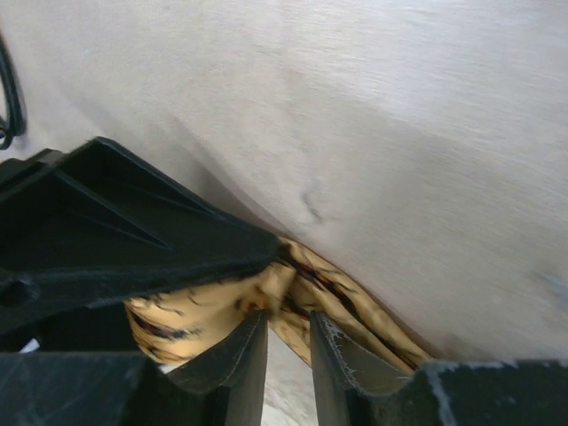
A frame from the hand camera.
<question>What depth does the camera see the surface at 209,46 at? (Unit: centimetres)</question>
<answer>Estimated at 14.2 cm.</answer>
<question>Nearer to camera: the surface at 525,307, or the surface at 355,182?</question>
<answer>Should be the surface at 525,307.</answer>
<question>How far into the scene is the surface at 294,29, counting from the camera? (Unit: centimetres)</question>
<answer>About 11.6 cm.</answer>
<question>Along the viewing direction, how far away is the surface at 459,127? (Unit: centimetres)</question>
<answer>Approximately 9.4 cm.</answer>
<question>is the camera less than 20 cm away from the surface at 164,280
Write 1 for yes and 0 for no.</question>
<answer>1</answer>
